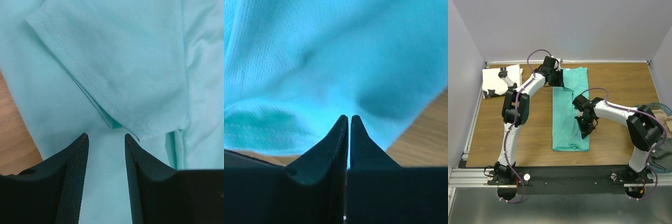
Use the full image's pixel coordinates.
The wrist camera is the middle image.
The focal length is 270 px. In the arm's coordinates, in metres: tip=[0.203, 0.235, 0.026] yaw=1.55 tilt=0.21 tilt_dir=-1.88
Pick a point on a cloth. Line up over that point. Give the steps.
Cloth: pixel (365, 2)
Where the gripper would land: (352, 107)
Error right in the picture ≈ 0.009 m
Error up in the picture ≈ 0.070 m
Picture right, in the arm's axes = (cos(yaw), sin(yaw)) = (cos(1.55), sin(1.55)) = (0.021, 1.000)
Picture up, in the arm's axes = (-sin(yaw), cos(yaw)) = (-1.000, 0.021)
Move = error right × picture right + error up × picture up = 0.009 × (0.021, 1.000) + 0.070 × (-1.000, 0.021) = (-0.070, 0.010) m
New position = tip + move = (0.203, 0.235) + (-0.070, 0.010) = (0.133, 0.245) m
Distance to move = √((-0.070)² + 0.010²) = 0.071 m
Lined up before moving (within 0.02 m)? 0.071 ≥ 0.02, so no
